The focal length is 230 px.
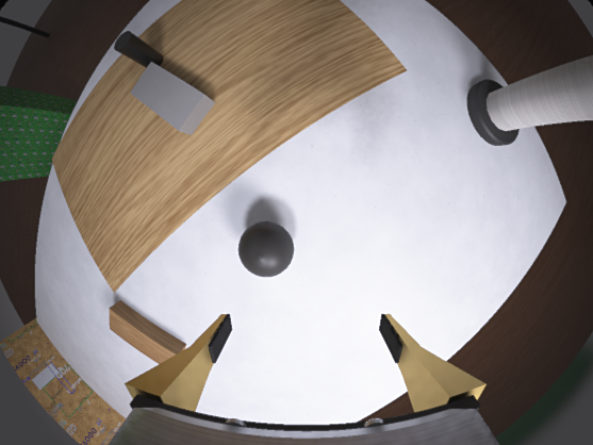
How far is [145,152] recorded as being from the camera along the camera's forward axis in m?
0.251

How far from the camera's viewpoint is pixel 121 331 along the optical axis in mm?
271

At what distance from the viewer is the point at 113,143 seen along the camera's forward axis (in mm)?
251

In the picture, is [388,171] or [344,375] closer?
[388,171]

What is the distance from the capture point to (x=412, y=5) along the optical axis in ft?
0.630

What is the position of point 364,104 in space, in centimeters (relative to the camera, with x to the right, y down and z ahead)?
(7.4, -13.1, 22.7)

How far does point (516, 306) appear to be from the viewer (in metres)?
1.024

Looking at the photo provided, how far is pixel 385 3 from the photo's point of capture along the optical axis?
0.196m

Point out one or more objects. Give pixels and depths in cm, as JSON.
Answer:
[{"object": "block", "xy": [171, 98], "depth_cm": 20.9}, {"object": "ball", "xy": [265, 249], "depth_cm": 20.4}, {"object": "cylinder", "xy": [137, 50], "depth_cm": 17.7}]

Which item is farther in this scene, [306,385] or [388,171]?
[306,385]

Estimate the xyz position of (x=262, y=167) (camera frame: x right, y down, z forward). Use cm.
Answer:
(-3.7, -6.0, 24.6)

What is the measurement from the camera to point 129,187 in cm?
26.0

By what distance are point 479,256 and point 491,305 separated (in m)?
0.099

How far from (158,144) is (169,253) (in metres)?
0.143

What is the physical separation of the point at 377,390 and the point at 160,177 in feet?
1.473

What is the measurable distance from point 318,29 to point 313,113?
118 mm

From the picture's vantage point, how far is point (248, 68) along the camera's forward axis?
0.743ft
